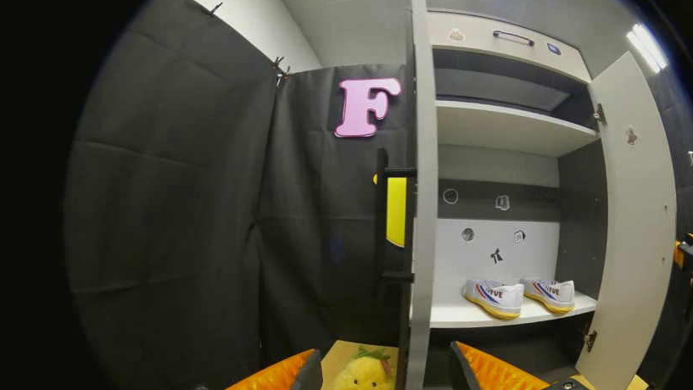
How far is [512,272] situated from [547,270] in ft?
0.416

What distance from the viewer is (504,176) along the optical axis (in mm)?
659

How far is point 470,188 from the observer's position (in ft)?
2.208

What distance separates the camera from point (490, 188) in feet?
2.173

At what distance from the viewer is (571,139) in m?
0.480

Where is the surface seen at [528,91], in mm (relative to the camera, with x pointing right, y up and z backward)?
(472, 341, -561)

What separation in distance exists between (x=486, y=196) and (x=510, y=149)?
169 millimetres

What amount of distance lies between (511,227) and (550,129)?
0.339 m

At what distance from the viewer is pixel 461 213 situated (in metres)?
0.676

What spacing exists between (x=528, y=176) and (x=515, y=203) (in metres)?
0.101

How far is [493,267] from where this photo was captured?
2.140 feet

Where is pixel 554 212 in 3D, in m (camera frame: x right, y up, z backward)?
(0.610, -0.041, -0.625)

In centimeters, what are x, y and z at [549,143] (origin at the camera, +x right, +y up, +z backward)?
(50.7, 16.8, -53.8)

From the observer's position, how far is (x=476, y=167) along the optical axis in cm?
67.4

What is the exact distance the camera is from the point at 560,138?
0.492 m

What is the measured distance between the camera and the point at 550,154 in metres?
0.616
